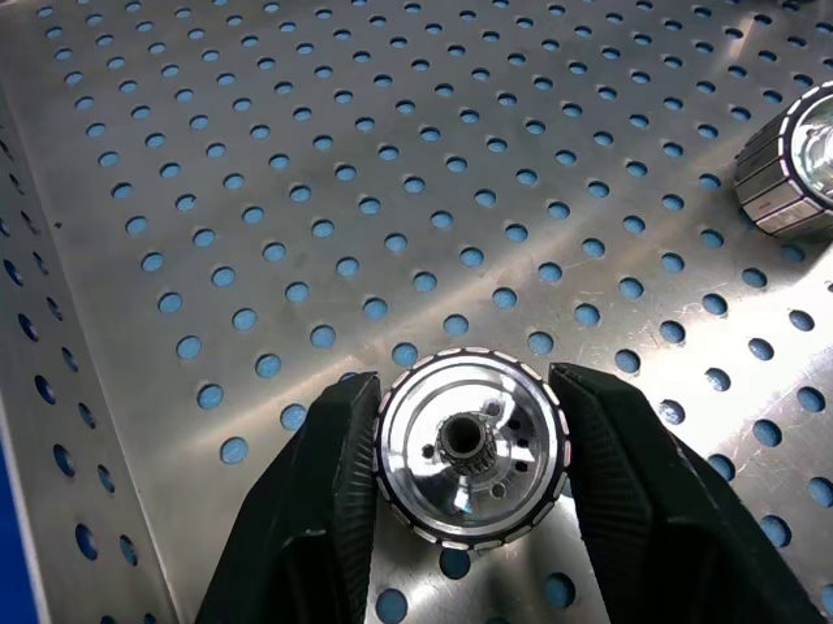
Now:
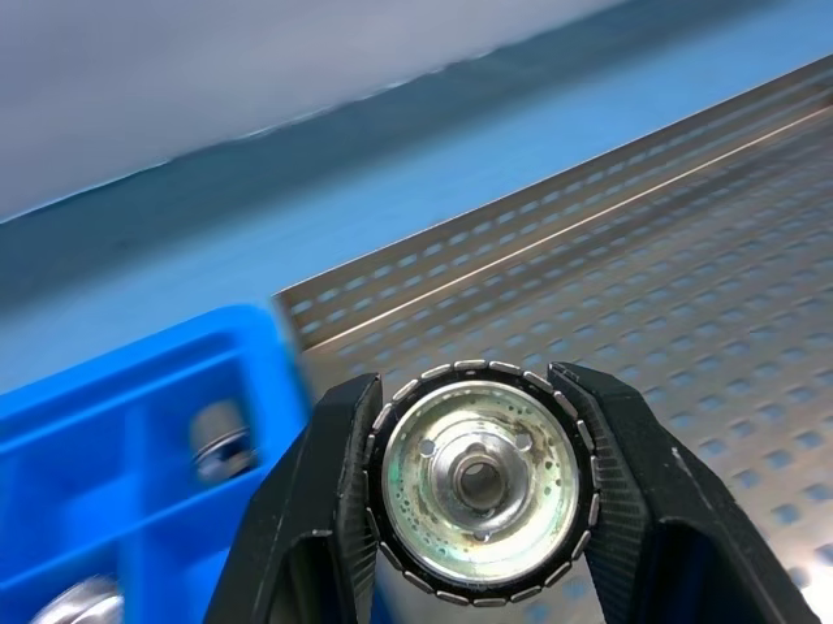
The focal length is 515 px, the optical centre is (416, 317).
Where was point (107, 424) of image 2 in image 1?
out of view
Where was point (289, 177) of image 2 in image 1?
out of view
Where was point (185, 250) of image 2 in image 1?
out of view
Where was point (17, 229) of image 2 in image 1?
out of view
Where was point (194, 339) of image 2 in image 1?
out of view
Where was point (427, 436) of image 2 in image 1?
moved
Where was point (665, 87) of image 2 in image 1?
out of view
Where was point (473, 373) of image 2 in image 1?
moved
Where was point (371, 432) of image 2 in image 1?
on the gripper
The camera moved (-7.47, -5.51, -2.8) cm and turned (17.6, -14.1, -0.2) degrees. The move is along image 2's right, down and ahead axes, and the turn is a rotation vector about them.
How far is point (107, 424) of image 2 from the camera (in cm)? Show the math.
In image 1: out of view, so can't triangulate
Depth by eye: about 21.3 cm
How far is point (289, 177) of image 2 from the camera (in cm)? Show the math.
In image 1: out of view, so can't triangulate
Depth by eye: about 39.9 cm
